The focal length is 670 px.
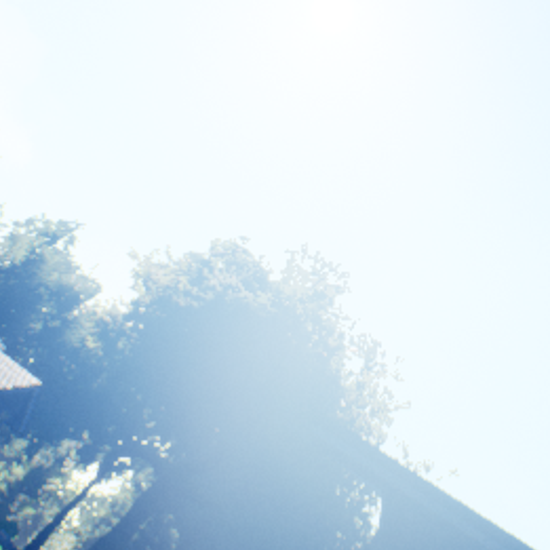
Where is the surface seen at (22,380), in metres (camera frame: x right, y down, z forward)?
(-9.17, 3.86, 27.82)

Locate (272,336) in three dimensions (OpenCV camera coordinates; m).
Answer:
(0.34, 4.41, 51.22)

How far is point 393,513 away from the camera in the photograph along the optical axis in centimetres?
523

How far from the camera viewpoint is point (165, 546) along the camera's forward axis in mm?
65070

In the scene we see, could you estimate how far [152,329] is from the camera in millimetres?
58035

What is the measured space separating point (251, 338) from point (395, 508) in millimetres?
45672

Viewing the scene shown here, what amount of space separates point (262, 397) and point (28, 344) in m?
34.9

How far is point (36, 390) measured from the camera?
92.8 ft

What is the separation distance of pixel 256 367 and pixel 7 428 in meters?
46.4

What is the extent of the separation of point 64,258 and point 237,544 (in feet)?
137

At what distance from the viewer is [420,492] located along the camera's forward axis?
4.48m

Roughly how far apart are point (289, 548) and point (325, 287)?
784 inches

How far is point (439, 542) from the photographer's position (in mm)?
5006

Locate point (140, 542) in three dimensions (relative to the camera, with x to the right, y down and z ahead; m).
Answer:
(-11.45, 24.22, 66.38)

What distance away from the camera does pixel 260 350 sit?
51.6 meters

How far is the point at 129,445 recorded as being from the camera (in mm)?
54671

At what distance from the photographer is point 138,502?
5672 cm
